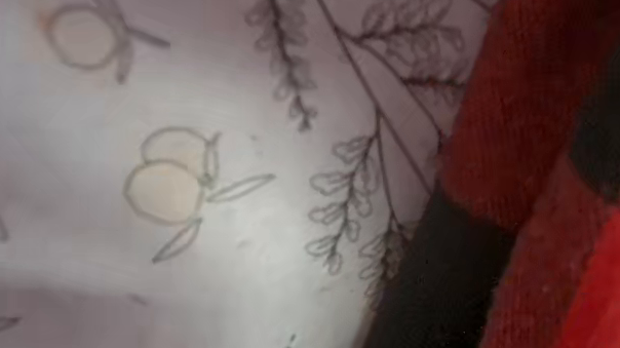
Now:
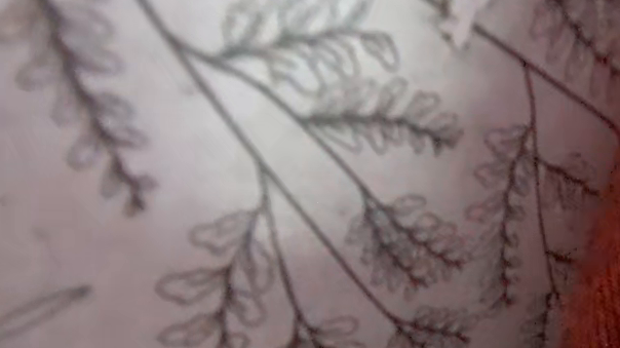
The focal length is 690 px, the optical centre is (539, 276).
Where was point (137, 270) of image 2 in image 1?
[301, 168]
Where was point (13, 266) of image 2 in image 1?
[238, 156]
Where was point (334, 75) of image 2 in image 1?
[424, 53]
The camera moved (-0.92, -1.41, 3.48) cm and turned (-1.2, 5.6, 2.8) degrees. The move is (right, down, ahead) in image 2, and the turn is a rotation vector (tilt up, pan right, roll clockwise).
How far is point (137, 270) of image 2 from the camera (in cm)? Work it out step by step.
Match in image 1: (301, 168)
Lens distortion: small, but non-square pixels can throw off triangulation
Depth by eye ~ 6.1 cm
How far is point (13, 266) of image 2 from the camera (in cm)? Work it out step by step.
Match in image 1: (238, 156)
Lens distortion: small, but non-square pixels can throw off triangulation
Depth by eye ~ 5.5 cm
